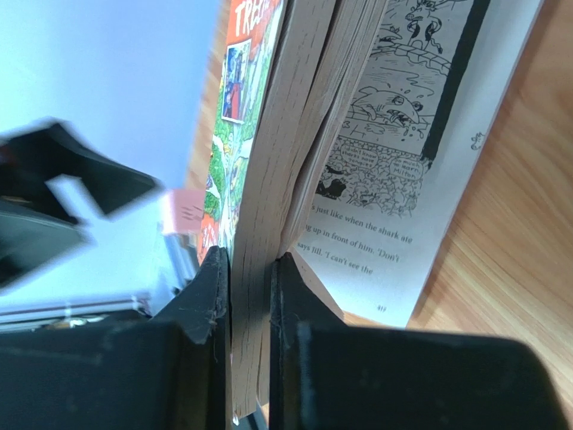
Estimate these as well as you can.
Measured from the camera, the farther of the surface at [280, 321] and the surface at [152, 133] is the surface at [152, 133].
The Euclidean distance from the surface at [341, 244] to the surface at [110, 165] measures 20.5 centimetres.
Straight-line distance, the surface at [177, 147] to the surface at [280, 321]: 63.6 centimetres.
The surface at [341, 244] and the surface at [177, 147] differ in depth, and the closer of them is the surface at [341, 244].
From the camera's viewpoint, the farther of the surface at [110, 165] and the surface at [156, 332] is the surface at [110, 165].
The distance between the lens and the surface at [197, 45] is 57.5 centimetres.
